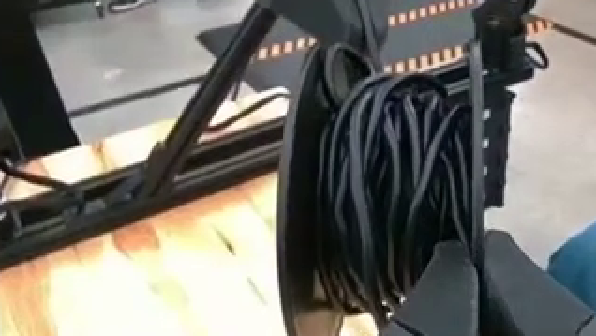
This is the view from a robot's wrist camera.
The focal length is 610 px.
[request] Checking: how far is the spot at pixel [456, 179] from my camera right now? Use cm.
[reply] Approx. 11.6 cm
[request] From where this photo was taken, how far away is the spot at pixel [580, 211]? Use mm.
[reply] Approx. 1700 mm
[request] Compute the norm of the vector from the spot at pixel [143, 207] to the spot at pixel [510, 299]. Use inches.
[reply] Approx. 23.4 in
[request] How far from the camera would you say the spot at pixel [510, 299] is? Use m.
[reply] Approx. 0.075 m
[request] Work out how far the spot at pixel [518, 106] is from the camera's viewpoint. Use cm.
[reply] Approx. 228.1 cm
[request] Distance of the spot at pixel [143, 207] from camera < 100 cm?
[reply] Yes
